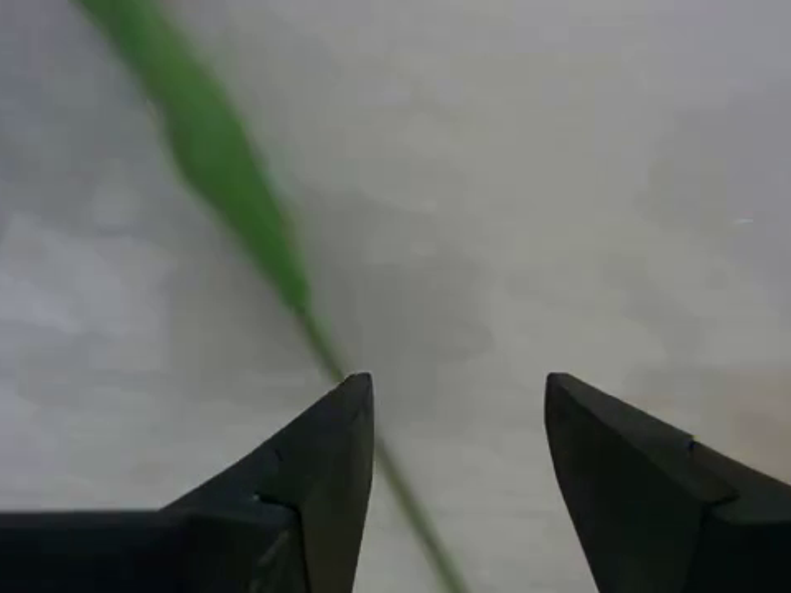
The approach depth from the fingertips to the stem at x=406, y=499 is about 5.7cm.
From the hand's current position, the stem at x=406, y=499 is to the left.
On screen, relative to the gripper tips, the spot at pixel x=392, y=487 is lower.
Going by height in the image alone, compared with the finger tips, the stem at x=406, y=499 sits lower.
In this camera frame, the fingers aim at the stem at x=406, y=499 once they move down.
